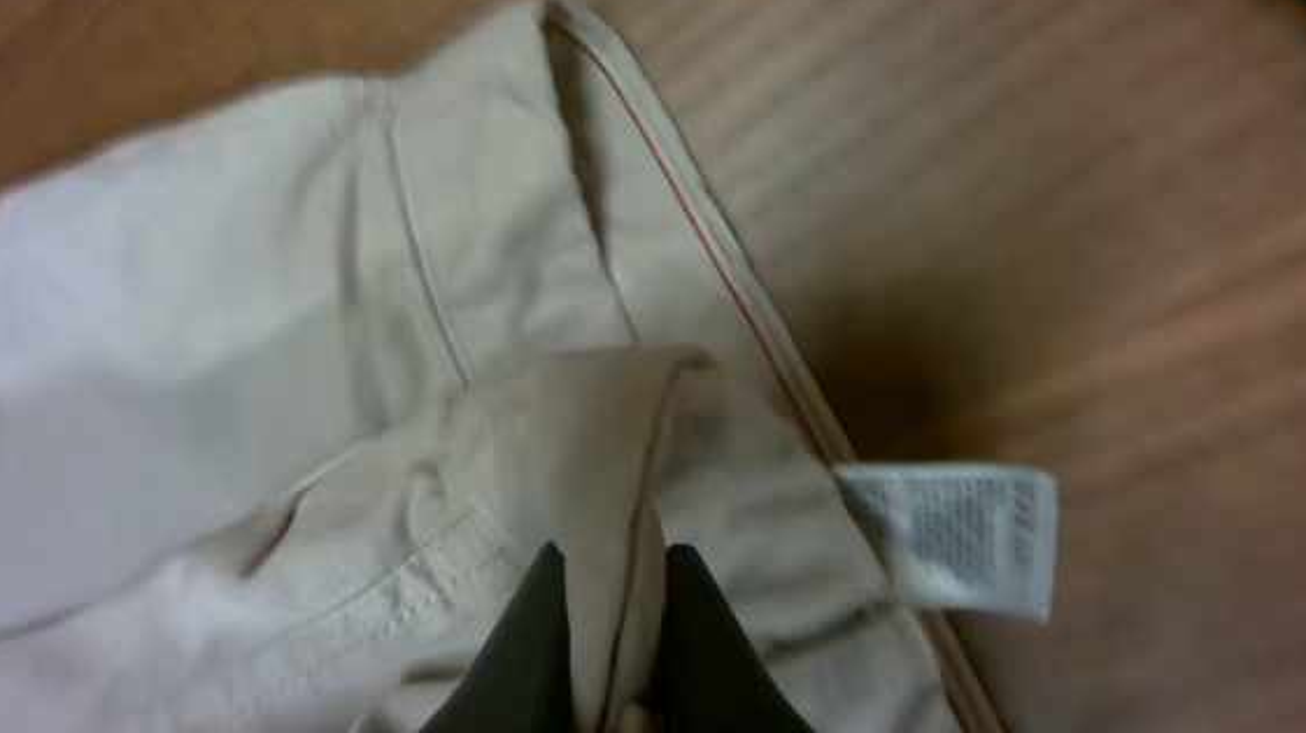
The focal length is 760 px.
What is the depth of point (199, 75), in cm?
20.6
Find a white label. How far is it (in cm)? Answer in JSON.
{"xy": [967, 548], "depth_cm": 16.6}
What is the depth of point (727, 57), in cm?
17.2
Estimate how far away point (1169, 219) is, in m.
0.154
